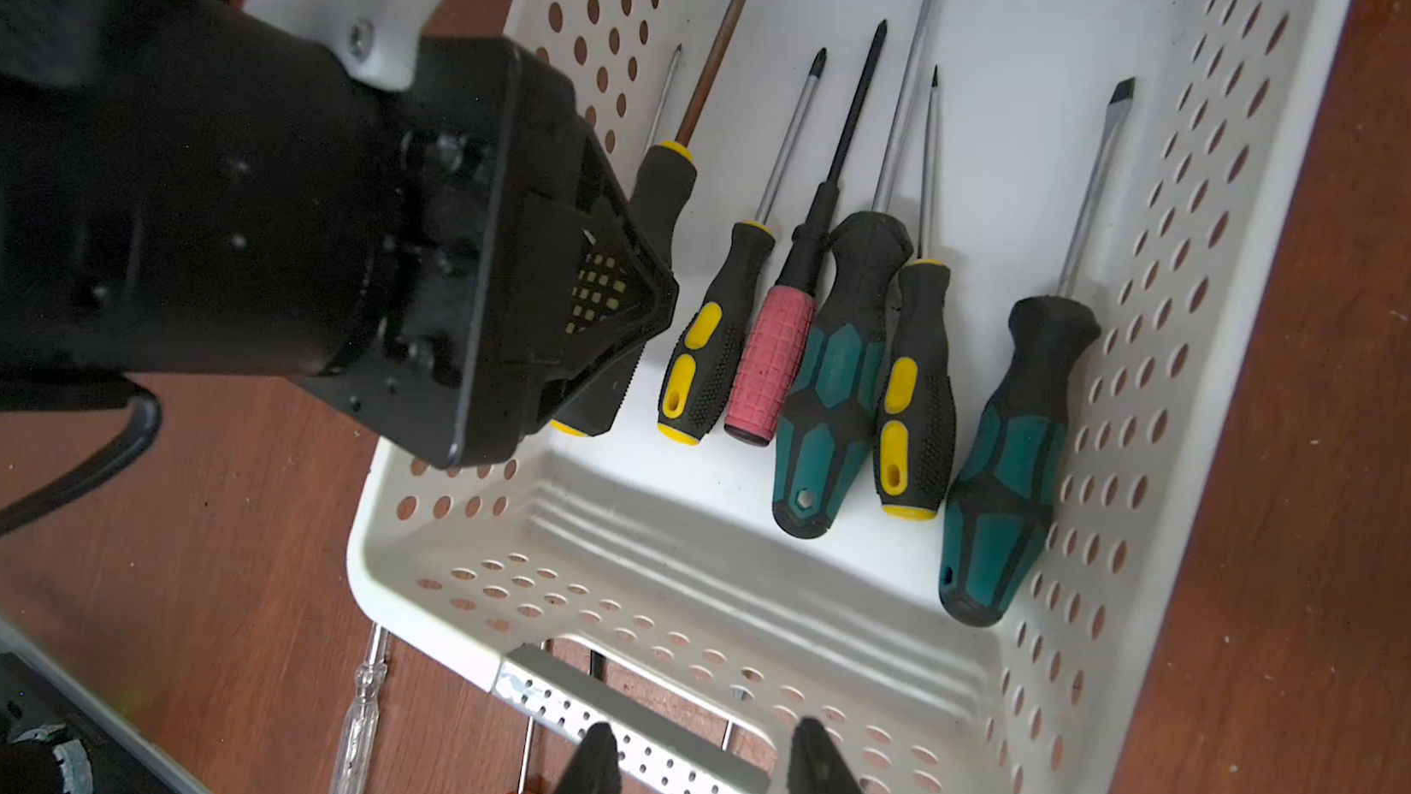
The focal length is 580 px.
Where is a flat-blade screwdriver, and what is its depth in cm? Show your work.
Position in the image: (824, 428)
Edge pixels: (834, 232), (911, 252)
Span in the image = sqrt((911 - 834)^2 + (252 - 232)^2) = 80 px
Actual span ≈ 2.8 cm
Depth = focal length * actual span / span in the image = 580 * 2.8 / 80 = 20.3 cm
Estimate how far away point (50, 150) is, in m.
0.068
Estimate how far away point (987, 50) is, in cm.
21.5
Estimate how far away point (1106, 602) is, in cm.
13.1
